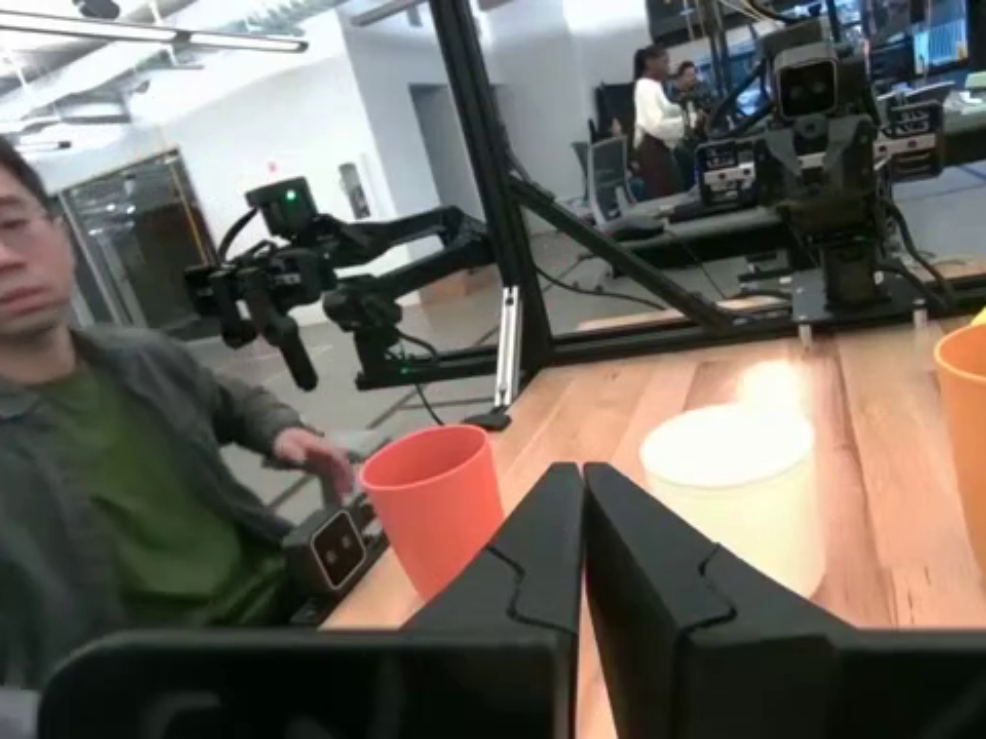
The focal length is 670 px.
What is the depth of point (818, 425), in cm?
51.3
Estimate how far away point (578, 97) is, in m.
4.655
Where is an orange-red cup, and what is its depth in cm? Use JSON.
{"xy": [432, 503], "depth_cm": 36.1}
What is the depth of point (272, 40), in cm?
461.9
